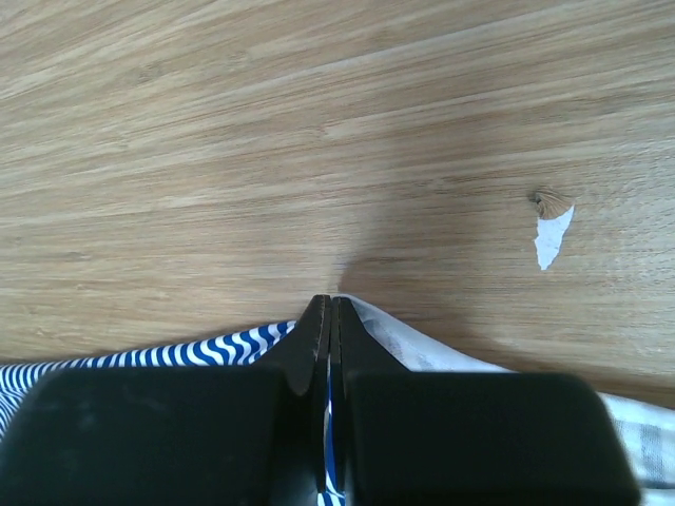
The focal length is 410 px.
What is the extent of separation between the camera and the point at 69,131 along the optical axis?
18.5 centimetres

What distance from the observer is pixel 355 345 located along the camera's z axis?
94mm

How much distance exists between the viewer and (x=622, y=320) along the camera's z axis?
12.0 centimetres

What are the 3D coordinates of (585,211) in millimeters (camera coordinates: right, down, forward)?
(69, -11, 114)

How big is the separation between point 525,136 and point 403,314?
71mm

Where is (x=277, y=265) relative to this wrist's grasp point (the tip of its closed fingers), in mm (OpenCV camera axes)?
(-21, -13, 15)

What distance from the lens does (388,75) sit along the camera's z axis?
12.2 centimetres

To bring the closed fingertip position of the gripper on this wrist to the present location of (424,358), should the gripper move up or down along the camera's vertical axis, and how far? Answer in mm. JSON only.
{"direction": "down", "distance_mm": 19}

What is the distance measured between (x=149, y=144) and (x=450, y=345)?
0.142 m

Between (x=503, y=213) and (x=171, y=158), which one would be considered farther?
(x=171, y=158)

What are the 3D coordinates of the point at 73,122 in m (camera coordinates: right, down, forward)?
(-0.118, -0.058, 0.182)

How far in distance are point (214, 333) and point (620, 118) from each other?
17.3 cm

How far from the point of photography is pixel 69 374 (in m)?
0.035

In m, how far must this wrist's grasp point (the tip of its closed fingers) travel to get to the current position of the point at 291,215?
0.035

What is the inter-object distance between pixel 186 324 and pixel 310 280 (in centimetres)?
7.8

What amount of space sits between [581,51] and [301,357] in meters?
0.101

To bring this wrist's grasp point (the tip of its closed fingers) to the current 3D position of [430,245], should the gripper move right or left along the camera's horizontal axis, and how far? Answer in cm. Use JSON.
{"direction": "right", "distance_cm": 3.3}

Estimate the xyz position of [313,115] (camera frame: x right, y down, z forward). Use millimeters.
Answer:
(-8, -45, 136)

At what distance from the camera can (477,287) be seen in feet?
0.440

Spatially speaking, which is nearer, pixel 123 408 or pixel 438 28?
pixel 123 408

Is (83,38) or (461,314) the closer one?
(461,314)

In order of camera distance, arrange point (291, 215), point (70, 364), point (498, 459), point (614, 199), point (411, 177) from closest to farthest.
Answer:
1. point (498, 459)
2. point (614, 199)
3. point (411, 177)
4. point (291, 215)
5. point (70, 364)

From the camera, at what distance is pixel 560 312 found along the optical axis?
12.6cm

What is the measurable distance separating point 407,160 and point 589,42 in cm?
5.4

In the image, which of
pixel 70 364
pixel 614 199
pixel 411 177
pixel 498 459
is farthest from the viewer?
pixel 70 364

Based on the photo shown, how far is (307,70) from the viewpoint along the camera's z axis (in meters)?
0.131

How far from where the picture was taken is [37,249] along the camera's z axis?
22.8 centimetres
